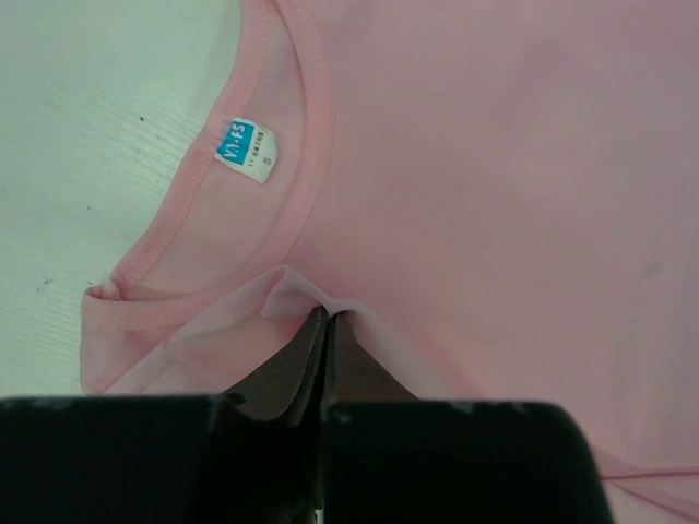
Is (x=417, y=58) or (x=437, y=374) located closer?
(x=417, y=58)

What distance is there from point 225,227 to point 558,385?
217mm

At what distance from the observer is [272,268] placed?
21.7cm

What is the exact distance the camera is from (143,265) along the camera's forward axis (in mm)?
209

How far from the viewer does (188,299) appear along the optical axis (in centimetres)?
20.9

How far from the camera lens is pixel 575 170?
0.250m

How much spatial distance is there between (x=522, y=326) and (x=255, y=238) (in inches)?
6.38

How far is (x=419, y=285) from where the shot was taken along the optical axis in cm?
23.8

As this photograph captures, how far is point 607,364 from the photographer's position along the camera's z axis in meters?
0.267

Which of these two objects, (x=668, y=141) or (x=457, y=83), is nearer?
(x=457, y=83)

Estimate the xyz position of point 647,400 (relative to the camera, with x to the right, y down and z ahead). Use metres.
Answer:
(0.195, 0.087, 0.276)

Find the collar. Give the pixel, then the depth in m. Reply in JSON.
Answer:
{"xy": [320, 98], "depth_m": 0.217}

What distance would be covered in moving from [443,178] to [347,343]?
0.154m

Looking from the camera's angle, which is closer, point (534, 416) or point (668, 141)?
point (534, 416)

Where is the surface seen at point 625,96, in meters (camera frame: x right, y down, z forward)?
(0.165, -0.101, 0.251)

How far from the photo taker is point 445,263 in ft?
0.785

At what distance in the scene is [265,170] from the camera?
0.216 metres

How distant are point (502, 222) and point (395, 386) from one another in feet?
0.614
